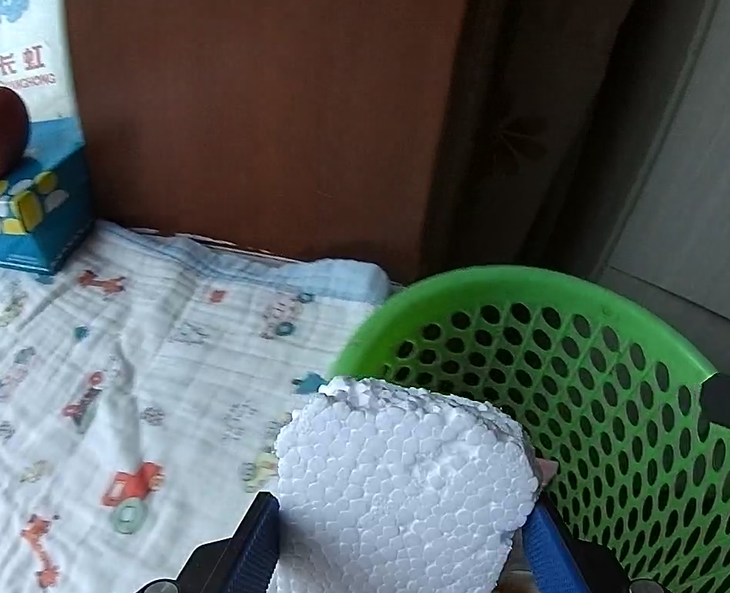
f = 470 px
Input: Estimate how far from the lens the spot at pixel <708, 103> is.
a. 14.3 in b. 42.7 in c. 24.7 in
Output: a
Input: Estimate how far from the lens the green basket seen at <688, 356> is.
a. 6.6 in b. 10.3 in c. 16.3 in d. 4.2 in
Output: b
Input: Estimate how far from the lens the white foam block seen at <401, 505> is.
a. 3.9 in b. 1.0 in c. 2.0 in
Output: a
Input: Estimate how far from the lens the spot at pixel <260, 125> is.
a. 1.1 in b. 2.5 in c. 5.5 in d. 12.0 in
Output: d
